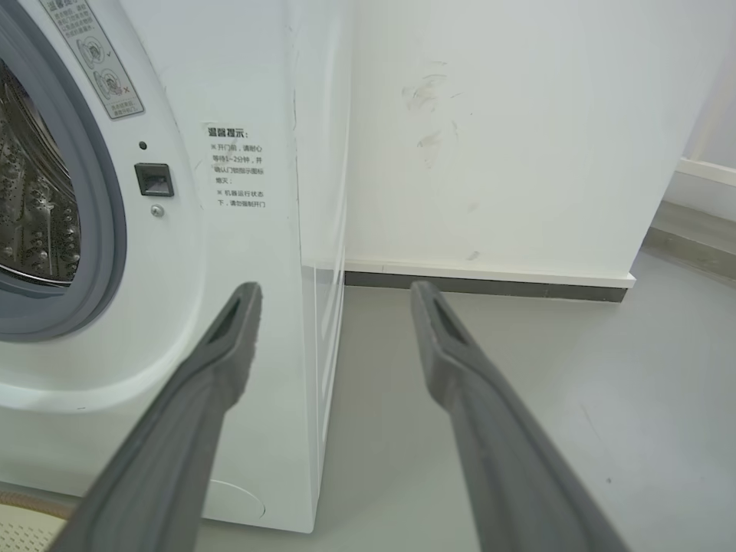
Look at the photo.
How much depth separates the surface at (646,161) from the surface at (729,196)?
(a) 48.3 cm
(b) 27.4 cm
a
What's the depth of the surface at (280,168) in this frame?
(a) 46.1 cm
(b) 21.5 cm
b
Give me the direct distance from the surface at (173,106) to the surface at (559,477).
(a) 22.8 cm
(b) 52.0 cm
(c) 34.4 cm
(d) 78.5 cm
a
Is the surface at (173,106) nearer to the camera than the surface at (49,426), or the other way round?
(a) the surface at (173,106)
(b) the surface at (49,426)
a
